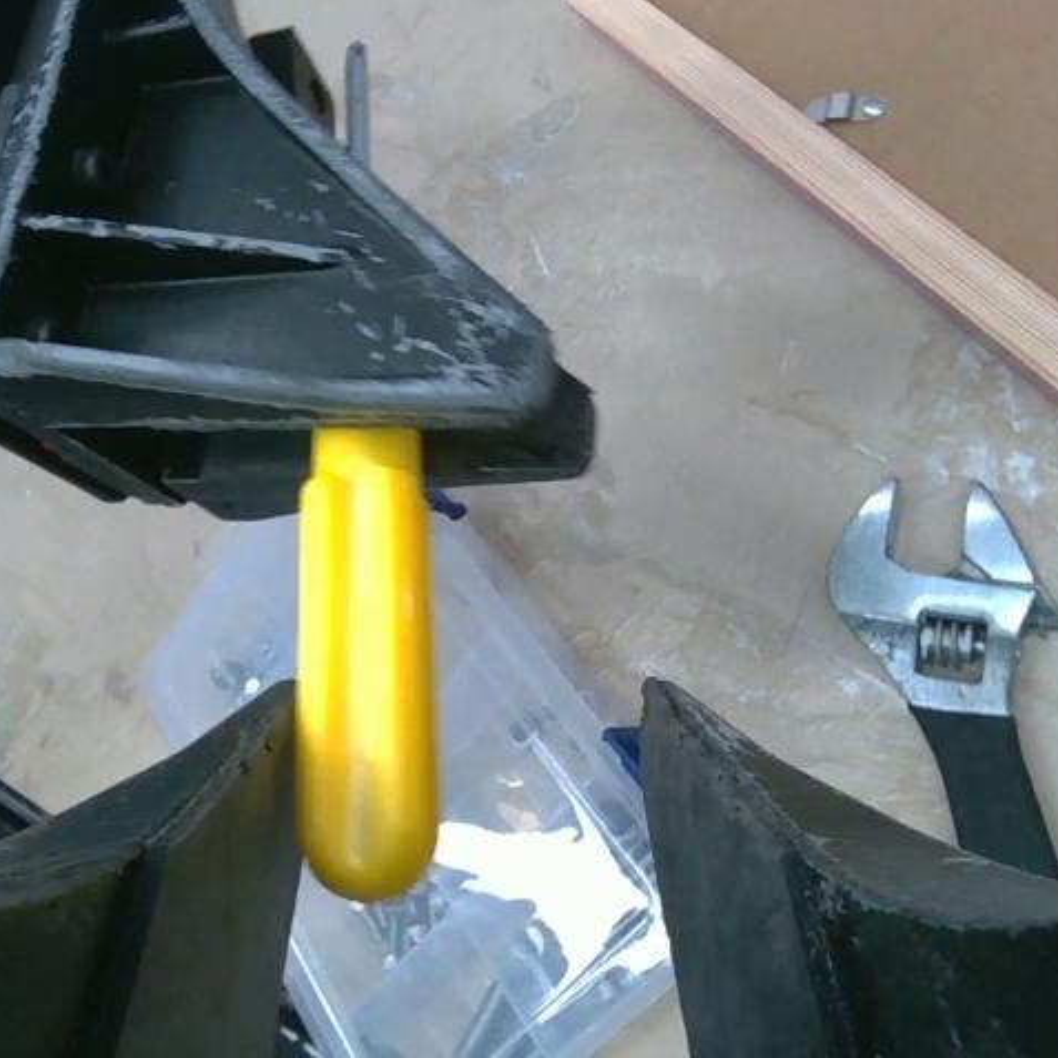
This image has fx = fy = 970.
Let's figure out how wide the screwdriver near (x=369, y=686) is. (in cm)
1.7 centimeters.

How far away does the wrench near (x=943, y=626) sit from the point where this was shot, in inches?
9.4 inches.

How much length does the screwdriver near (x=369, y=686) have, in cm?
6.3 centimeters.

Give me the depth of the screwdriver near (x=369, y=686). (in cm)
12.3 centimeters.

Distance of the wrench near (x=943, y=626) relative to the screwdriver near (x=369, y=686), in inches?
6.8 inches.

